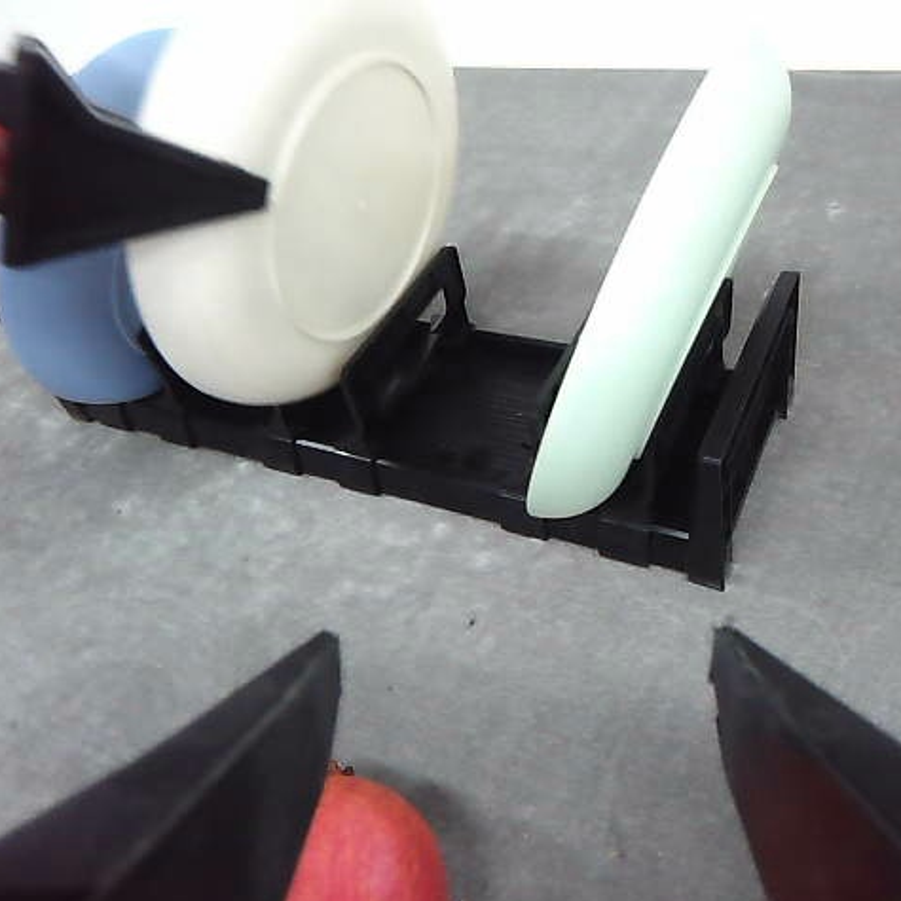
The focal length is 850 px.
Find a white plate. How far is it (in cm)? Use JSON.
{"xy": [693, 217], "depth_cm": 24.9}
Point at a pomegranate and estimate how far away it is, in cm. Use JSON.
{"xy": [368, 858], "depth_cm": 24.2}
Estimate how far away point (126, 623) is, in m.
0.399
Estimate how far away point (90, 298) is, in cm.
38.8
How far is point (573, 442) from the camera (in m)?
0.276
